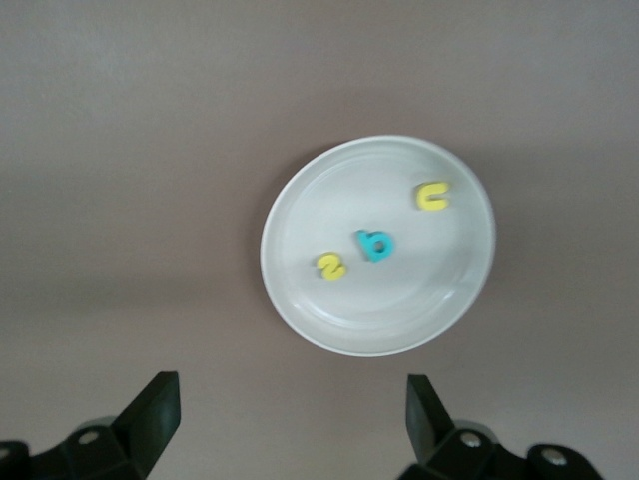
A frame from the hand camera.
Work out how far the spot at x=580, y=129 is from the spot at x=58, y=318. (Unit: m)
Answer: 0.494 m
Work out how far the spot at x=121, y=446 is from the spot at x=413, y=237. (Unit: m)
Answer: 0.279 m
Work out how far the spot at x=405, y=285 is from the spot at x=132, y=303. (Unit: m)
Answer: 0.252 m
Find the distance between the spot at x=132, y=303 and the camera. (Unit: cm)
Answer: 35.2 cm
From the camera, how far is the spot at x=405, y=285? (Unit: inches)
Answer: 14.1 in
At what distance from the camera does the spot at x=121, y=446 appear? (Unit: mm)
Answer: 109 mm
